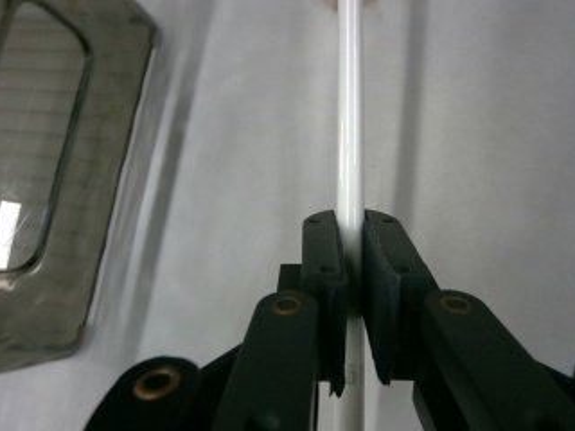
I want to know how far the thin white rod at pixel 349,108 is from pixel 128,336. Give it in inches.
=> roughly 5 in
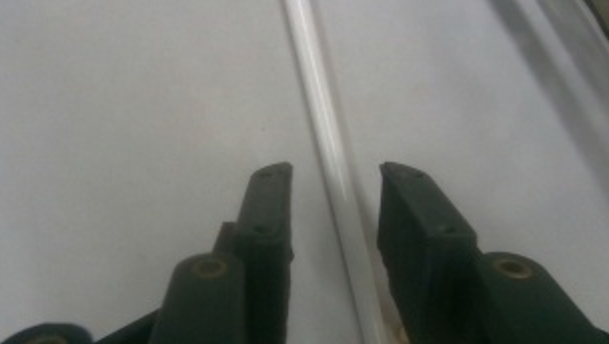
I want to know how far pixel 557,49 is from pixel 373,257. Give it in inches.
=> roughly 3 in
